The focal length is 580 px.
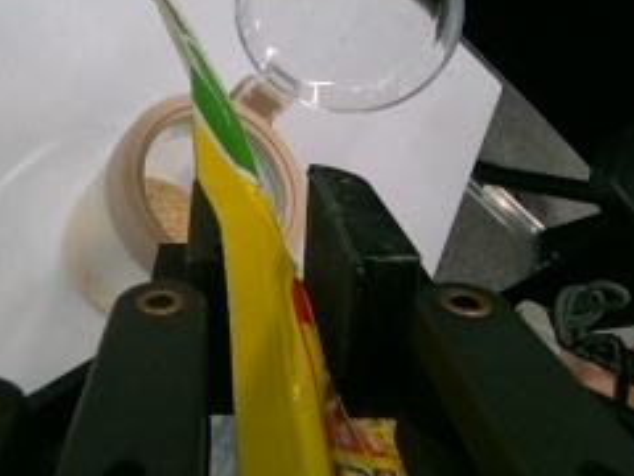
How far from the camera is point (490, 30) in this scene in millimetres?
1229

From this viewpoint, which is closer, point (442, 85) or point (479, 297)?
point (479, 297)

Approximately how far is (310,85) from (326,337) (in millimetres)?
156

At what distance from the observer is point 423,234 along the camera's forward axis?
410 mm

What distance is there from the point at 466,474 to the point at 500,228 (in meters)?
1.503

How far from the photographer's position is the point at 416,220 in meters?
0.409

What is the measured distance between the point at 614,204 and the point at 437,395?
38.1cm

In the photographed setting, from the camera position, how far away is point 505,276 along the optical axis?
58.31 inches

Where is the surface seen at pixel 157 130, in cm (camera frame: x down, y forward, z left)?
(-4.0, 20.8, 6.0)

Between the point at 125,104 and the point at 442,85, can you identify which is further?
the point at 442,85

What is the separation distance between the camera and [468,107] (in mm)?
474

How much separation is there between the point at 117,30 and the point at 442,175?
250 millimetres

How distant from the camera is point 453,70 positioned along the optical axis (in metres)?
0.477

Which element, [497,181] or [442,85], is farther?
[497,181]

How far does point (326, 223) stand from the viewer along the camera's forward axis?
0.302 feet

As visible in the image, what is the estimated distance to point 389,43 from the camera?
0.211 metres

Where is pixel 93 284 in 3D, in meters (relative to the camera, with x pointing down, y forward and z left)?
(0.023, 0.267, 0.108)

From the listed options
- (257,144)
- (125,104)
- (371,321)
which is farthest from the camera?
(125,104)

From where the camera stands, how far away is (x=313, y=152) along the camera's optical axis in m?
0.375

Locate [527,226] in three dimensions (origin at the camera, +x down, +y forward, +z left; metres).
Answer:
(-0.033, 1.549, -0.517)

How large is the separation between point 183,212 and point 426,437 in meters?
0.242

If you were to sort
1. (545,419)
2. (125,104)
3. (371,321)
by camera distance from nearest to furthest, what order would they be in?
(545,419)
(371,321)
(125,104)

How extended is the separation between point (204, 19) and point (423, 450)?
335 millimetres
